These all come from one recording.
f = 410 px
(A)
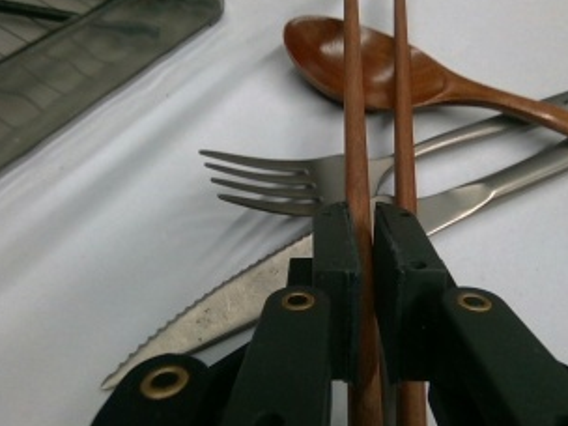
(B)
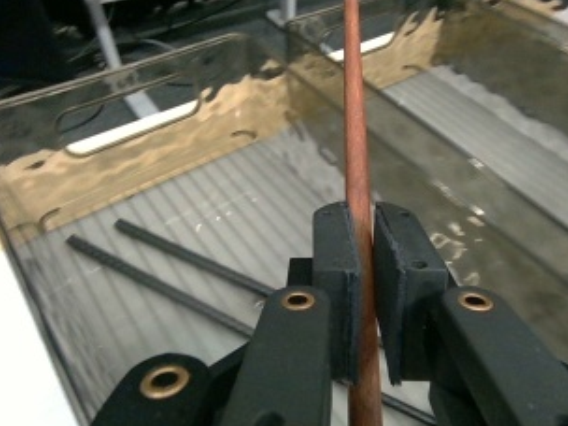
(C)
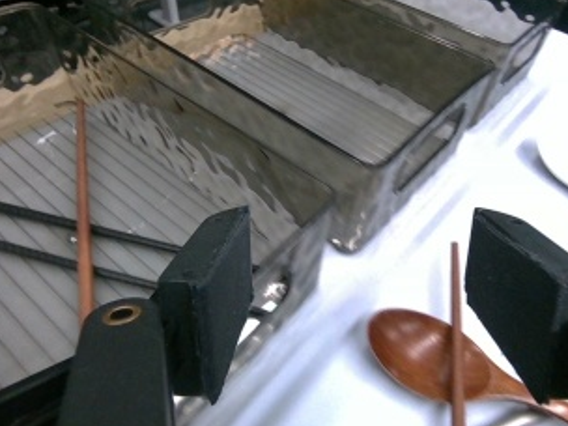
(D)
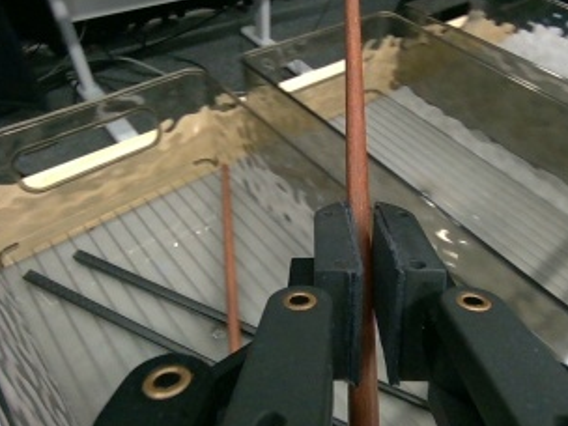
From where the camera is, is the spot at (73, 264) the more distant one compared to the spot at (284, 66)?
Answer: nope
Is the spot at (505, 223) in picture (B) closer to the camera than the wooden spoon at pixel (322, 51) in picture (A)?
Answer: nope
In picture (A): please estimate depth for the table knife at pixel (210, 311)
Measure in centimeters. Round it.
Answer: around 12cm
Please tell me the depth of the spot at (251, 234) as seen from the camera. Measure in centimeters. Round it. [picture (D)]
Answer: around 27cm
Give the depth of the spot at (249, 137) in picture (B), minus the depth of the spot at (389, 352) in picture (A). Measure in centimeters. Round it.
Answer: 22cm
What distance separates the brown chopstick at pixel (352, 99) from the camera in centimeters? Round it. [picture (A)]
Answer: around 13cm
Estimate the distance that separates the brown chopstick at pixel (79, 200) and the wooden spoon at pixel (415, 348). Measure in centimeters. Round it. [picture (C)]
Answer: around 21cm
